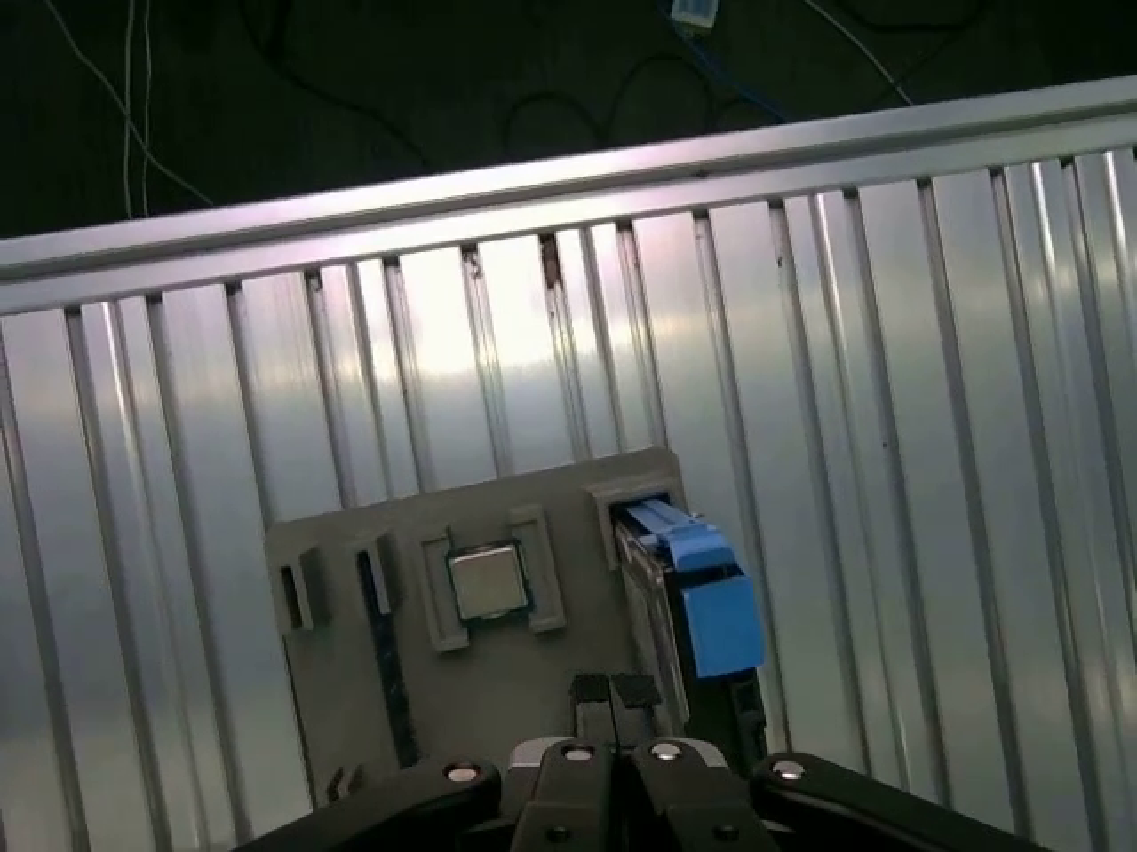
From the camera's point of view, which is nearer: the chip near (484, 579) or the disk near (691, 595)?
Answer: The disk, by the look of it.
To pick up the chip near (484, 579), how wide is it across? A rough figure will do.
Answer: That'd be about 34 mm.
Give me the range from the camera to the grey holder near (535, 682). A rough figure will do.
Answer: About 350 mm.
